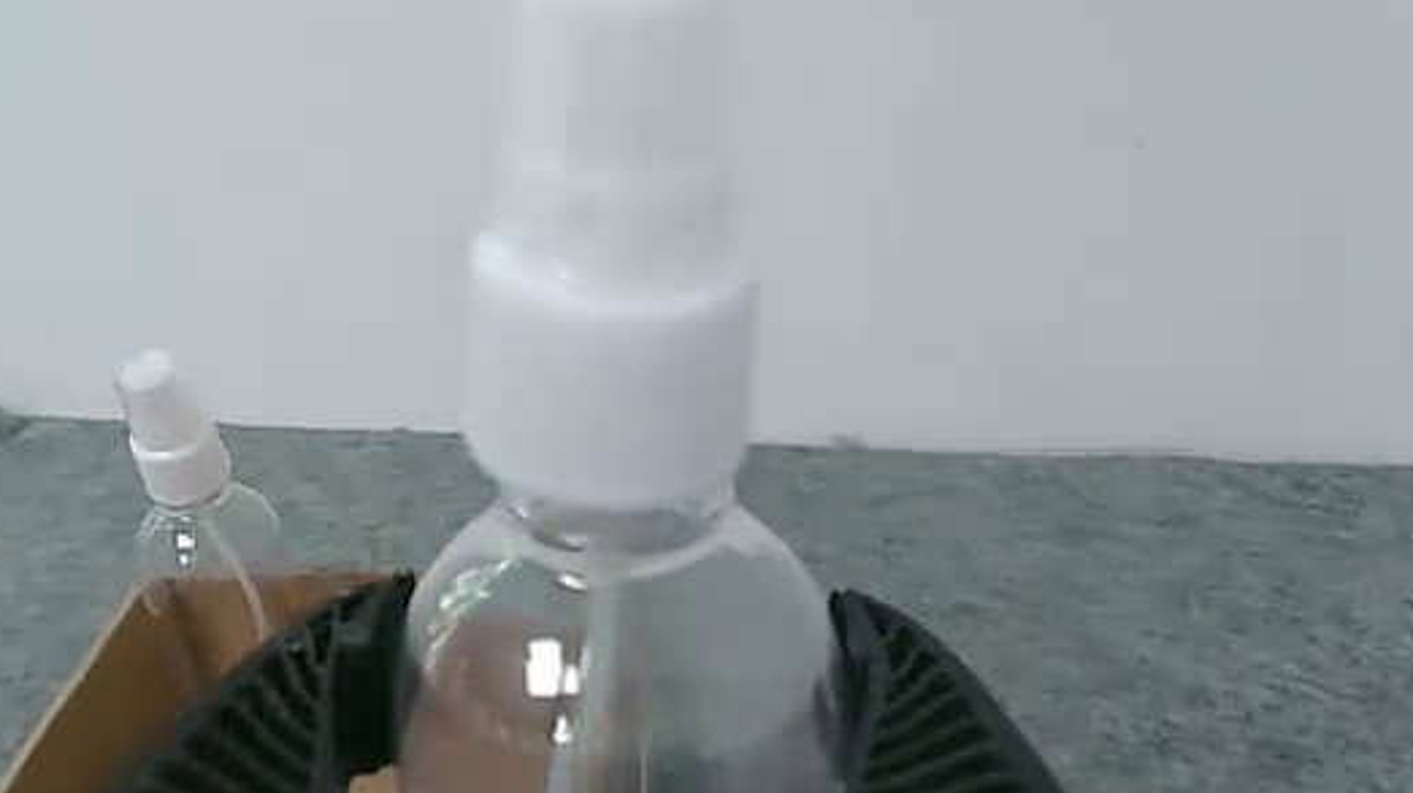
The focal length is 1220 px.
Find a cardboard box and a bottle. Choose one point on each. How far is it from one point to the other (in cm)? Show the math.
Cardboard box: at (117, 705), depth ≈ 35.9 cm
Bottle: at (207, 534), depth ≈ 33.2 cm
Offset in the image plane ≈ 6.4 cm
Depth offset = 35.9 − 33.2 = 2.7 cm
Straight-line distance = √(offset in the image plane² + depth offset²) = √(6.4² + 2.7²) = 6.9 cm
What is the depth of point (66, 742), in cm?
33.6
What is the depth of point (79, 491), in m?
0.531
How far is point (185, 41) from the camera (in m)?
0.476
